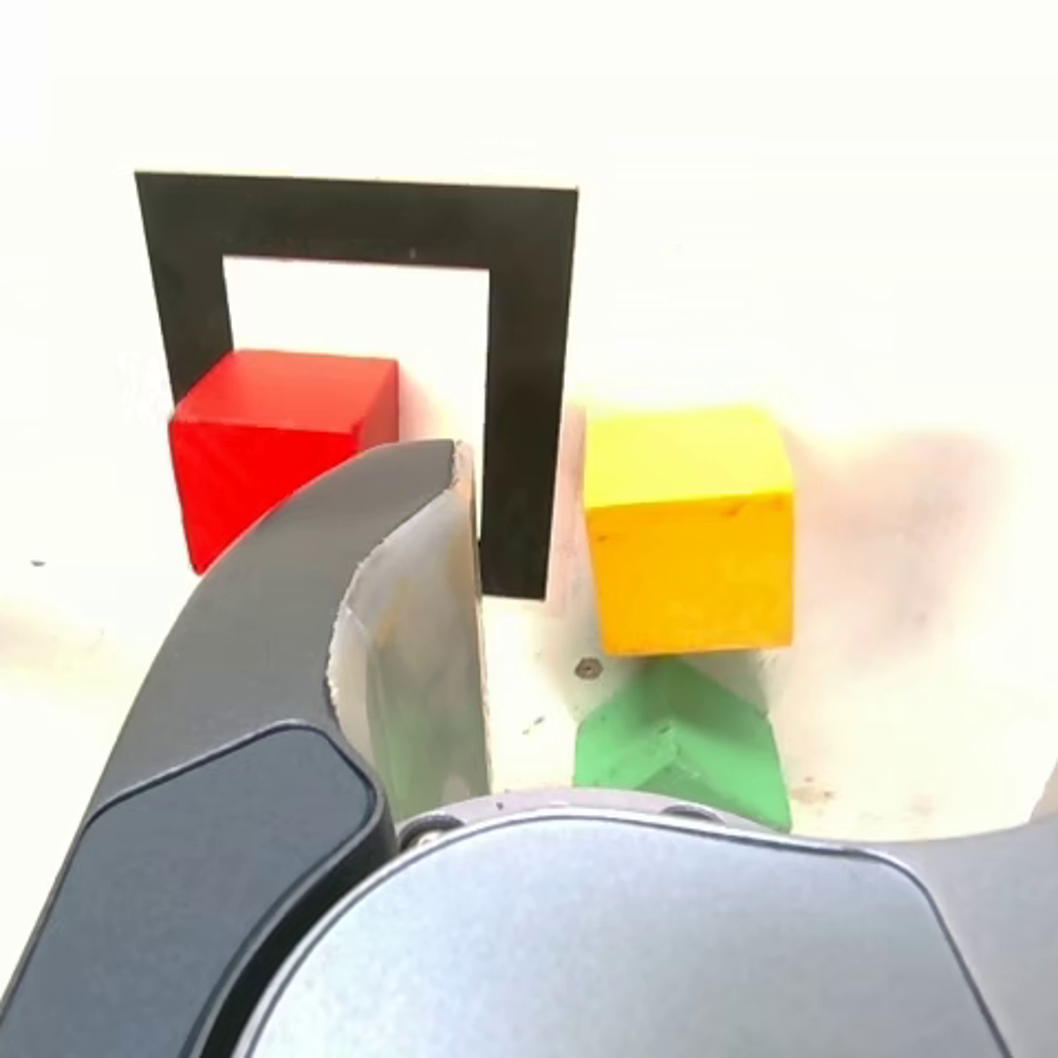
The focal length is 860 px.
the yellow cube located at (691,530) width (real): 4.0 centimeters.
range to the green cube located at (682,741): 21.1 centimeters.
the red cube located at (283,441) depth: 17.2 centimeters.
